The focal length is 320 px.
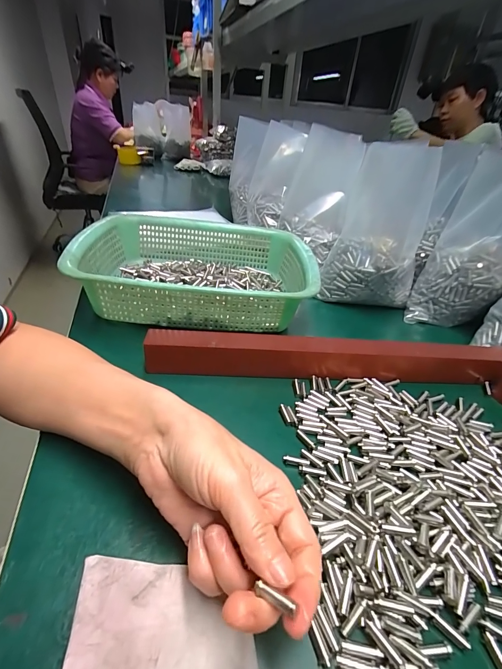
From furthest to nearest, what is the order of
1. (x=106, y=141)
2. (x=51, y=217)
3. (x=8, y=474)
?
(x=51, y=217), (x=106, y=141), (x=8, y=474)

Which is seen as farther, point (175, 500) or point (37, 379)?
point (37, 379)

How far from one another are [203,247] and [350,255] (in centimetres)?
23.2

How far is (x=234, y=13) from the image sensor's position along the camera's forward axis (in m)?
0.990

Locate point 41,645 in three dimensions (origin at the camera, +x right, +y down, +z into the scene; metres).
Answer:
(-0.103, 0.153, 0.156)

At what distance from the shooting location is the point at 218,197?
136.3cm

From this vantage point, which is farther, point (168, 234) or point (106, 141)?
point (106, 141)

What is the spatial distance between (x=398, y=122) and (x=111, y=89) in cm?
153.3

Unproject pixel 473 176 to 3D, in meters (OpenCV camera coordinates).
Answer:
(0.310, -0.220, 0.443)

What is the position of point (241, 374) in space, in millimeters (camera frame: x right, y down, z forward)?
(-10, 42, 334)

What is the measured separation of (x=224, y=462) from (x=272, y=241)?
40.7 cm

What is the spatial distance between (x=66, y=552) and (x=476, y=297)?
1.667ft

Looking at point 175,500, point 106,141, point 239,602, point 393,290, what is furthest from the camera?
point 106,141

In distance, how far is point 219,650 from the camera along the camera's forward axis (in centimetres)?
16.0

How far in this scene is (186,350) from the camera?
309mm

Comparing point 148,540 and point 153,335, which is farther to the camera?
point 153,335

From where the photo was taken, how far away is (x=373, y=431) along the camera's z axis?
28.5 cm

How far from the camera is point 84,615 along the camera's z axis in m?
0.165

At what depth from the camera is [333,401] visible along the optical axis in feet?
1.024

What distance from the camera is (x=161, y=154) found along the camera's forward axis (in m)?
1.430

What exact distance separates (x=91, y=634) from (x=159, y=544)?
4.8cm

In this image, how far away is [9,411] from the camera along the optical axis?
24.6 centimetres

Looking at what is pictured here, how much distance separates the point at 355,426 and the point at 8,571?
262mm
